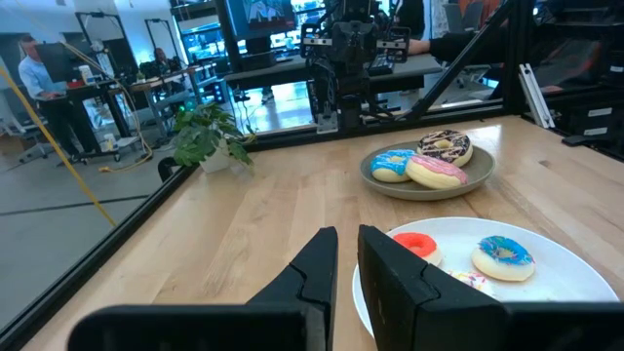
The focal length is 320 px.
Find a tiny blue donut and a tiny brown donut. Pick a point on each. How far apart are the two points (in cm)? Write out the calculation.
Tiny blue donut: at (388, 164), depth ≈ 49.7 cm
Tiny brown donut: at (445, 145), depth ≈ 51.1 cm
Gap in the image plane ≈ 10.0 cm
Depth gap = 51.1 - 49.7 = 1.4 cm
Total distance = √(gap in the image plane² + depth gap²) = √(10.0² + 1.4²) = 10.1 cm
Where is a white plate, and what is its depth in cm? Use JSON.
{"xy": [566, 281], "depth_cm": 27.9}
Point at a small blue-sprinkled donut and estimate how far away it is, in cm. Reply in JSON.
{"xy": [503, 259], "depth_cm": 29.9}
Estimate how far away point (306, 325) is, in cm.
3.6
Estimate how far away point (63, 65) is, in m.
3.62
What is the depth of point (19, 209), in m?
3.12
